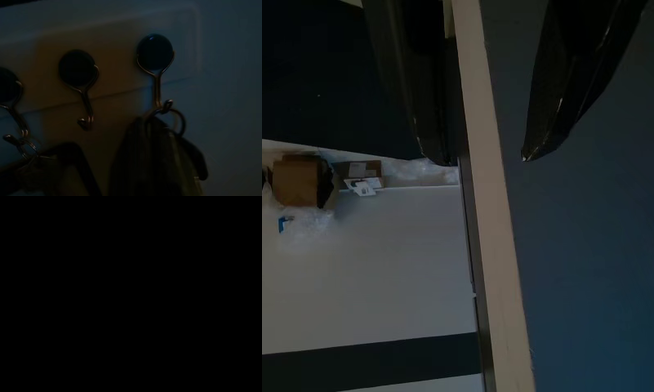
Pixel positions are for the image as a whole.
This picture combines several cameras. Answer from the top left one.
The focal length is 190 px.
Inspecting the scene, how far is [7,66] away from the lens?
0.098 metres

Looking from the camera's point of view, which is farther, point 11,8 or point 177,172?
point 11,8

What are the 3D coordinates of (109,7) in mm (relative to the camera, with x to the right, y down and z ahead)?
(-10, -44, 91)

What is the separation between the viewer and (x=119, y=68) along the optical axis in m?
0.101

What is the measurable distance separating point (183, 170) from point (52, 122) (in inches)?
2.92

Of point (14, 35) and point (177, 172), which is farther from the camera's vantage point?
point (14, 35)

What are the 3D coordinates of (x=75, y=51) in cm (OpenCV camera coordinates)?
(-2.8, -2.3, 9.5)

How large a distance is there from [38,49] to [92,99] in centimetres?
3.6

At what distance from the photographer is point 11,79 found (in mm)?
97

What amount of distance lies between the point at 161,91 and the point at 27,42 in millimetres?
80

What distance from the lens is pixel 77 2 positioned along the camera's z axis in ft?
0.296

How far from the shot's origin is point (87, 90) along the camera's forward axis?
0.099 meters

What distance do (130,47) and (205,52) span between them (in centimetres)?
4.2

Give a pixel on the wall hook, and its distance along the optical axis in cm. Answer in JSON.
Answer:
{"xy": [155, 54], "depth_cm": 10.5}

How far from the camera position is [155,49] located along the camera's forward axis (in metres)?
0.105

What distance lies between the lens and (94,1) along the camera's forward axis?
0.091 m

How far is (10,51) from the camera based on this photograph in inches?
3.90
